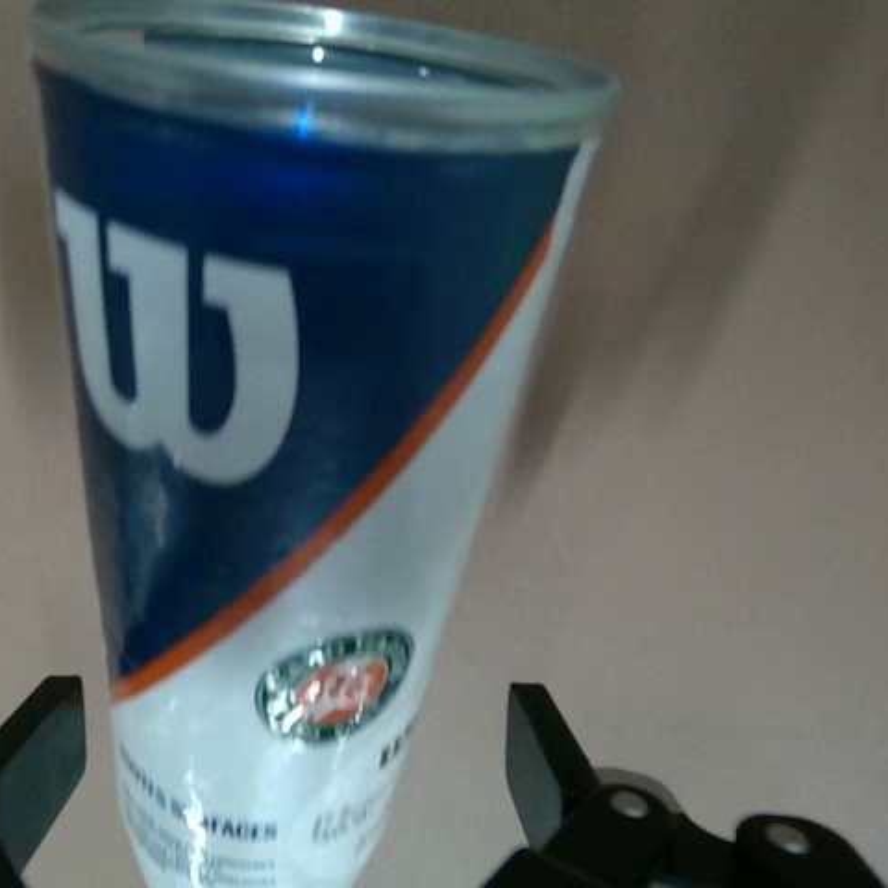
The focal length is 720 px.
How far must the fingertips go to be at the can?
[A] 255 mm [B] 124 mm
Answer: B
